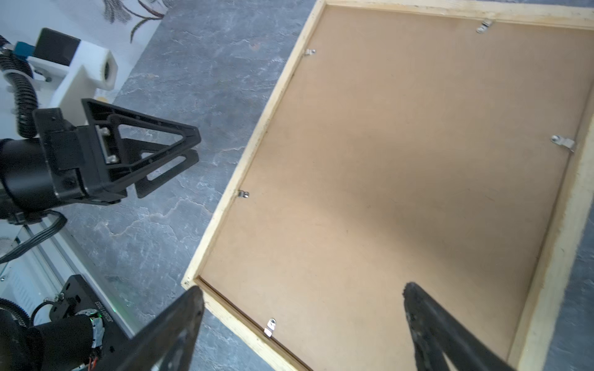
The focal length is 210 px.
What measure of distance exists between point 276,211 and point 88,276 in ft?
1.14

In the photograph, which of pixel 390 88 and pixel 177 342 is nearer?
pixel 177 342

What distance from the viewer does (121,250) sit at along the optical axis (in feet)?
1.12

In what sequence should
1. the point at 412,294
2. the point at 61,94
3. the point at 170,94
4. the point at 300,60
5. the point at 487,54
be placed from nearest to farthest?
the point at 412,294, the point at 61,94, the point at 487,54, the point at 300,60, the point at 170,94

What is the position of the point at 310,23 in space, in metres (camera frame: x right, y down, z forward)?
(0.009, -0.227, 0.330)

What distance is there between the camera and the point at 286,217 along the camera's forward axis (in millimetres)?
268

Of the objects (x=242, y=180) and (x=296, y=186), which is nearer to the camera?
(x=296, y=186)

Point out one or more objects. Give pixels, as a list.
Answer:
- small metal clips (562,144)

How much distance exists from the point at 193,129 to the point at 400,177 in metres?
0.22

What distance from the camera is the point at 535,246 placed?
190 millimetres

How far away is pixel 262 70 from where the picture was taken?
34.0 cm

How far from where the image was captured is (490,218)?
20.4 cm

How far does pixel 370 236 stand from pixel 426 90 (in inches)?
6.82

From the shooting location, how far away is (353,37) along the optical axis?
299mm

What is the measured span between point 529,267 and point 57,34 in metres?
0.46

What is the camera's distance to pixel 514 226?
0.20 metres

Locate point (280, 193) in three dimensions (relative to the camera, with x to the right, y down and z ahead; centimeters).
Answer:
(-3.1, 1.9, 27.8)

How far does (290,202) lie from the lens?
271mm
